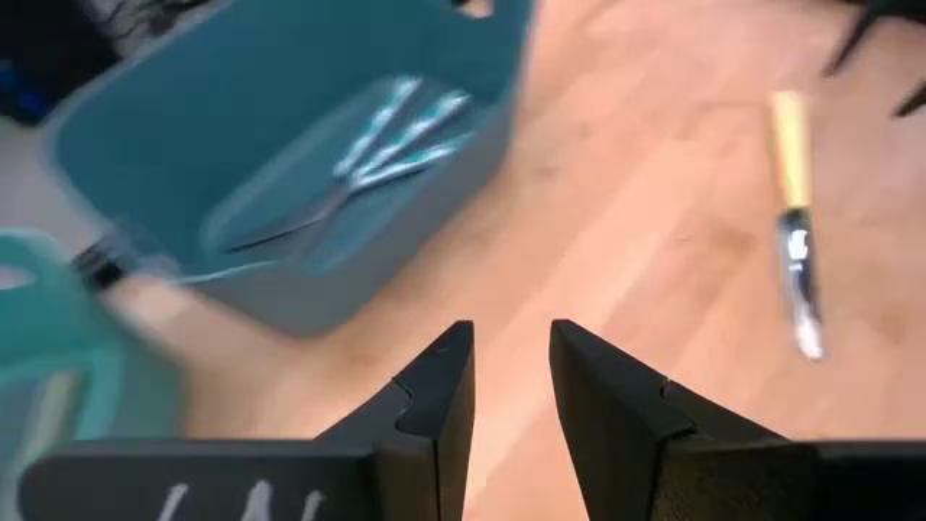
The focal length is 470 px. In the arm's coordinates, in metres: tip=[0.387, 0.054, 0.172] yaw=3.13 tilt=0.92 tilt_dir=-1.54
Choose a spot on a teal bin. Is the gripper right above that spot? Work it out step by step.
Teal bin: pixel (226, 107)
Spot straight below the gripper: (503, 470)
Error right in the image ~ -0.191 m
Error up in the image ~ 0.233 m
Image right, in the arm's axes = (cos(yaw), sin(yaw)) = (cos(3.13), sin(3.13)) = (-1.000, 0.012)
Image up, in the arm's axes = (-sin(yaw), cos(yaw)) = (-0.012, -1.000)
Move = error right * image right + error up * image up = -0.191 * (-1.000, 0.012) + 0.233 * (-0.012, -1.000) = (0.188, -0.235) m
New position = tip + move = (0.387, 0.054) + (0.188, -0.235) = (0.575, -0.181) m
Length of the move = sqrt(0.188**2 + (-0.235)**2) = 0.301 m
Lined up (within 0.02 m)? 0.301 >= 0.02, so no
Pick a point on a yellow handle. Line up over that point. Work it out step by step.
Yellow handle: pixel (789, 113)
Spot straight below the gripper: (503, 470)
Error right in the image ~ 0.232 m
Error up in the image ~ 0.253 m
Image right, in the arm's axes = (cos(yaw), sin(yaw)) = (cos(3.13), sin(3.13)) = (-1.000, 0.012)
Image up, in the arm's axes = (-sin(yaw), cos(yaw)) = (-0.012, -1.000)
Move = error right * image right + error up * image up = 0.232 * (-1.000, 0.012) + 0.253 * (-0.012, -1.000) = (-0.235, -0.250) m
New position = tip + move = (0.387, 0.054) + (-0.235, -0.250) = (0.152, -0.196) m
Length of the move = sqrt((-0.235)**2 + (-0.250)**2) = 0.343 m
Lined up before moving (within 0.02 m)? 0.343 >= 0.02, so no
